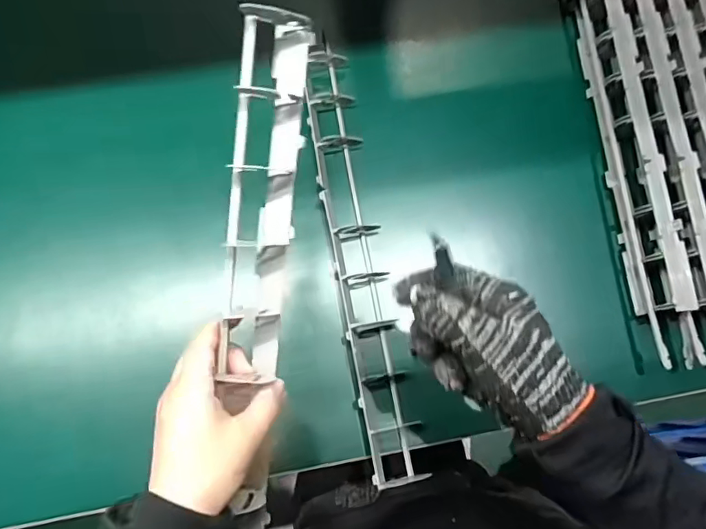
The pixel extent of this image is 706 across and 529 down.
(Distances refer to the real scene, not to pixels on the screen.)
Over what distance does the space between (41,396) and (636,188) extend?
0.708 meters

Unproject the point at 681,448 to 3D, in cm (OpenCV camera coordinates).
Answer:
(57.8, 32.4, 91.3)

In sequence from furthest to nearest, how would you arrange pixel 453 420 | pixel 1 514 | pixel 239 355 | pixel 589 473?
pixel 1 514 → pixel 453 420 → pixel 239 355 → pixel 589 473

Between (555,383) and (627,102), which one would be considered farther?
(627,102)

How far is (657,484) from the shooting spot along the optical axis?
295 millimetres

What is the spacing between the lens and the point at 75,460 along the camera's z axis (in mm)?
655

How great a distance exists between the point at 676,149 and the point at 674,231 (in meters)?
0.080

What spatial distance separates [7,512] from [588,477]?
0.610m

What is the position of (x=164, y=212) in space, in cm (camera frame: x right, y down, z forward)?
(-27.4, -7.5, 77.5)

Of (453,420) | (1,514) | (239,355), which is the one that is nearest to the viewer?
(239,355)

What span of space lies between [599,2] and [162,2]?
0.561 metres

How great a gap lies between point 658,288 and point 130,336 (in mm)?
645

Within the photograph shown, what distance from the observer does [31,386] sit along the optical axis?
24.67 inches

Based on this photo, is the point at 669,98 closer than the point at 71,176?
Yes

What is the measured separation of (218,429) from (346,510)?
25.7 cm

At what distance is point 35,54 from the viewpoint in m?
0.666

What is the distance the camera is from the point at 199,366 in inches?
13.34

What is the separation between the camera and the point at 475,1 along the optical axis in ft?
2.187

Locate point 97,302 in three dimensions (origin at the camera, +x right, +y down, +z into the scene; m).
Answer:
(-0.338, 0.051, 0.704)

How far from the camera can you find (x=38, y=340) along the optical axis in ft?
2.112

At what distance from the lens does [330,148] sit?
0.542 metres

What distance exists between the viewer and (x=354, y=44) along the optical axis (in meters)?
0.589

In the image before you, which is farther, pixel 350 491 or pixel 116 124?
pixel 116 124
